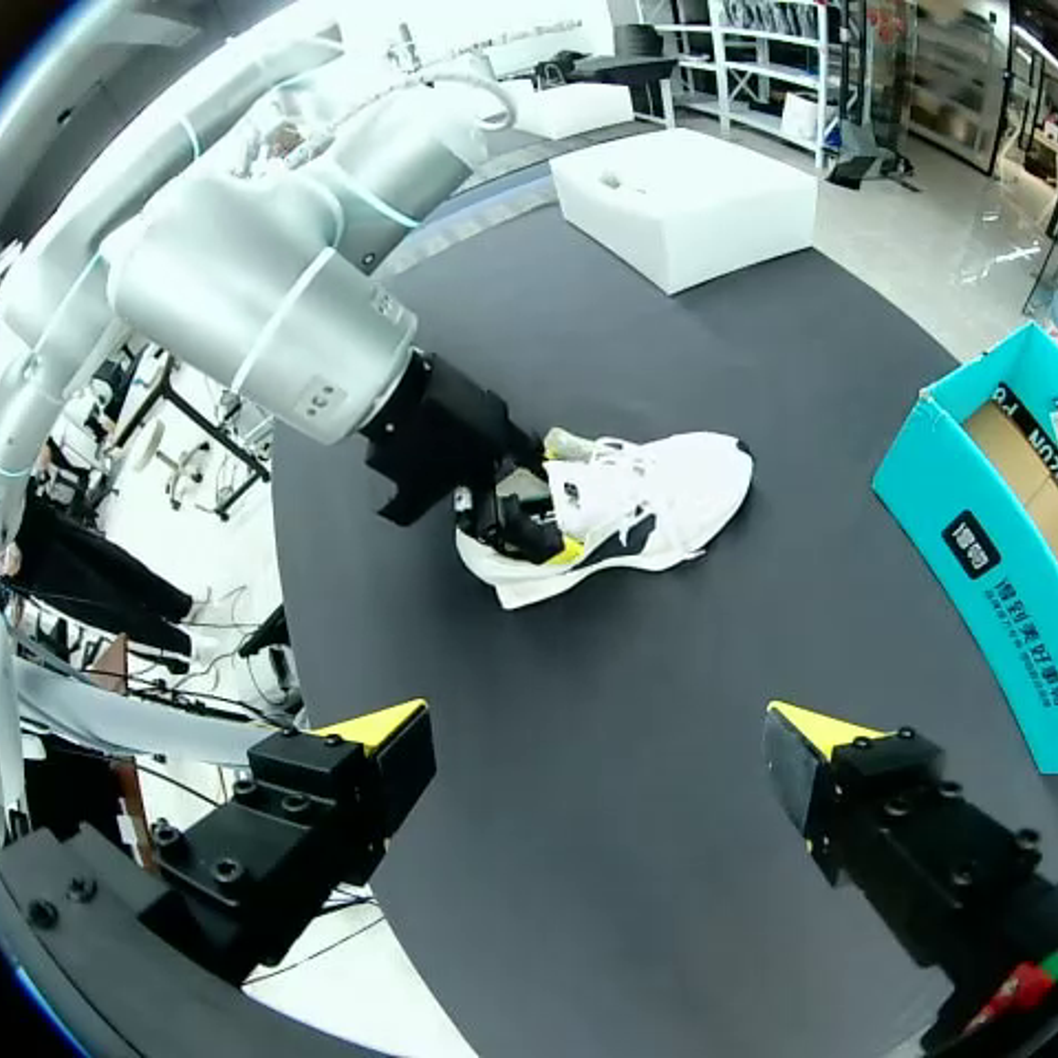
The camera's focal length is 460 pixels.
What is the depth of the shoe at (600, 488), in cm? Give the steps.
True size ~ 11.6 cm
Endpoints: (588, 442), (621, 566)
Size in pixels = sqrt((621 - 588)**2 + (566 - 442)**2) = 128 px
Depth = focal length * true size / size in pixels = 460 * 11.6 / 128 = 41.7 cm
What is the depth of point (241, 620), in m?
1.454
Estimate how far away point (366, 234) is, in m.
0.232
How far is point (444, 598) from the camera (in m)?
0.472
